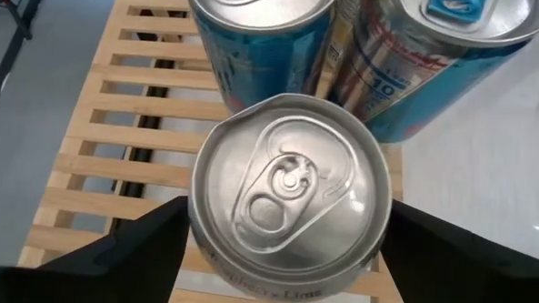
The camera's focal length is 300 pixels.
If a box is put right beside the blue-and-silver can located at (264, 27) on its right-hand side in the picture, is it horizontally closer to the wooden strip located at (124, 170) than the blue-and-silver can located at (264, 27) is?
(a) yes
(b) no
b
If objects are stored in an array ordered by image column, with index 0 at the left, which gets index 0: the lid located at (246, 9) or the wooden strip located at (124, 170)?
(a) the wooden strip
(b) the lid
a
